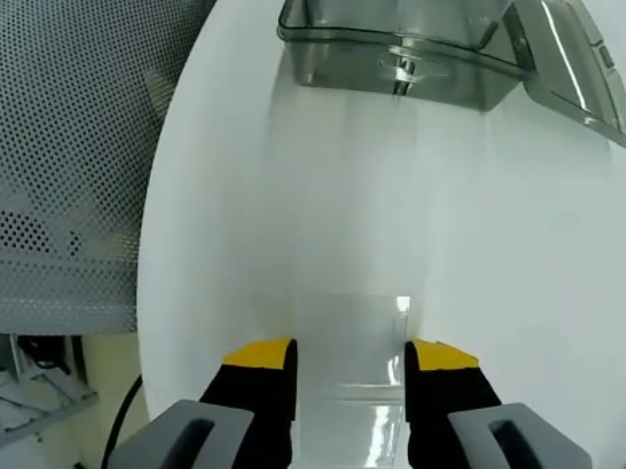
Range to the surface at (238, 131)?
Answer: 14.0 centimeters
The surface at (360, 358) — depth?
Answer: 12.4 centimeters
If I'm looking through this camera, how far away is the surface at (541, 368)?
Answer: 11.0 centimeters
